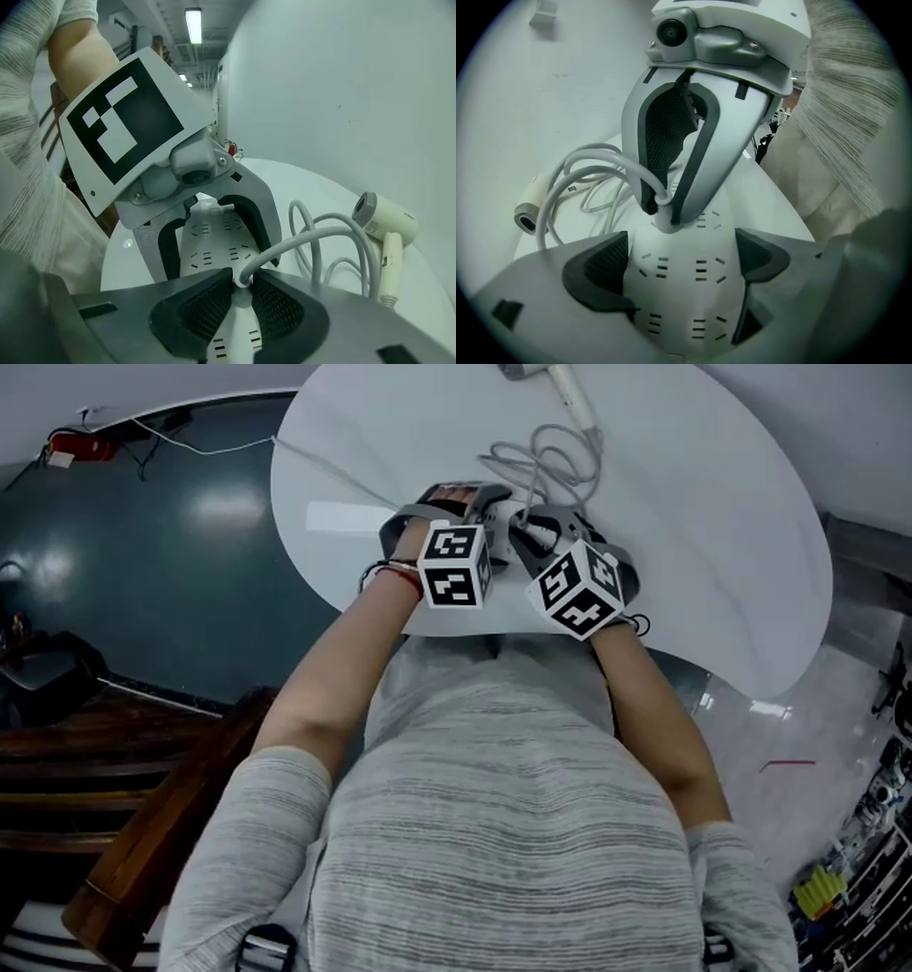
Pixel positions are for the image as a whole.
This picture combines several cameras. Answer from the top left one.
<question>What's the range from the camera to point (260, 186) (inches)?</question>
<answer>4.9 in</answer>
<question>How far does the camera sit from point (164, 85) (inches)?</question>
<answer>2.9 in</answer>
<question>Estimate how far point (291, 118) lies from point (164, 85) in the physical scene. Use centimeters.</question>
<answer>72.0 cm</answer>
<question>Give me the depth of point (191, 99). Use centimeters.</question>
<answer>8.2 cm</answer>
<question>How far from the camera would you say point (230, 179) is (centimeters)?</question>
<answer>12.1 cm</answer>
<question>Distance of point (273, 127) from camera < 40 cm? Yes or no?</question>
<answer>no</answer>
